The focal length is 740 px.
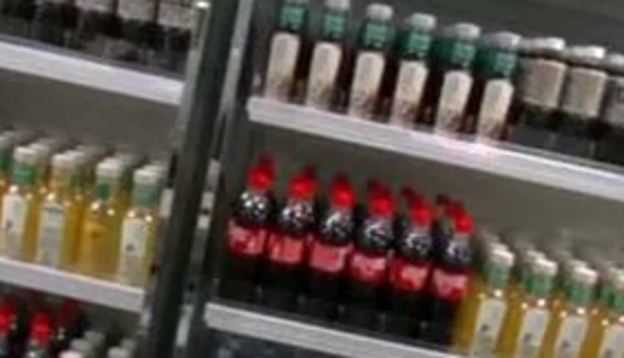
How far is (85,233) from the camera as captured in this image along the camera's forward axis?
1250 mm

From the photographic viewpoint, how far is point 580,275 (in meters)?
1.250

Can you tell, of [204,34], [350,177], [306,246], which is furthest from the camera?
[350,177]

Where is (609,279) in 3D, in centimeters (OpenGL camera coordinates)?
(50.6, -17.4, -126.9)

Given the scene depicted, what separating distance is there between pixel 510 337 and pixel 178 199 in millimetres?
607

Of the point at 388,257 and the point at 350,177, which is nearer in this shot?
the point at 388,257

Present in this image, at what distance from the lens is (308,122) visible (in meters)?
1.220

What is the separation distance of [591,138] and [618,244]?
406mm

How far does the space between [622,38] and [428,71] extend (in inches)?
19.22

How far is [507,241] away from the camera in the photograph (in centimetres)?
138.6

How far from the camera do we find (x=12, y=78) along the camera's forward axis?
1.484 meters

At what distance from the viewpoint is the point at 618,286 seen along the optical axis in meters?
1.252

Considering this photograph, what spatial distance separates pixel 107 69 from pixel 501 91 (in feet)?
2.152

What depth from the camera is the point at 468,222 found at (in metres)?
1.265

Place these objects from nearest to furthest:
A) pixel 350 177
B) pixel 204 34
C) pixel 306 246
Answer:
pixel 204 34
pixel 306 246
pixel 350 177

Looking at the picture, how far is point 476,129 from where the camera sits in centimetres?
128.1

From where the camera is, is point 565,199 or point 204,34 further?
point 565,199

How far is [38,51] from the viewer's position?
1.206m

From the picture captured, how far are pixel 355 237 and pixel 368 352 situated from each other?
200mm

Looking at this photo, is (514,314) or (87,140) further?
(87,140)

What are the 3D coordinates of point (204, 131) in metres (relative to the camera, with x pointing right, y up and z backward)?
(-0.168, 0.072, -1.147)

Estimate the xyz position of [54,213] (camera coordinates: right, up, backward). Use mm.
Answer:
(-444, -59, -1239)

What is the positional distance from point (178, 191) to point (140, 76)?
0.747ft
